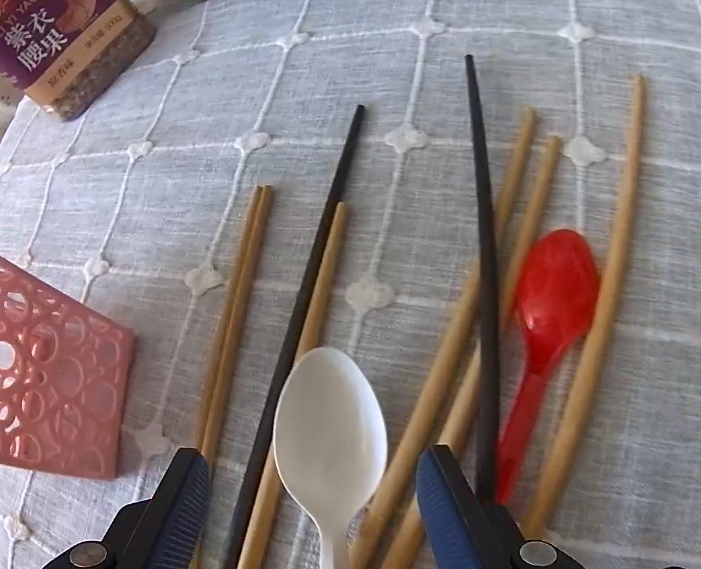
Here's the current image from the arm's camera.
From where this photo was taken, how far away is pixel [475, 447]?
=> 149 millimeters
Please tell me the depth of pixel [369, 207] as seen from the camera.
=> 197 millimeters
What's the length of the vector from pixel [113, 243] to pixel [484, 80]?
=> 196 millimeters
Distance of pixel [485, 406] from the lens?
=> 147 millimeters
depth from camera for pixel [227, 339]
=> 189 millimeters
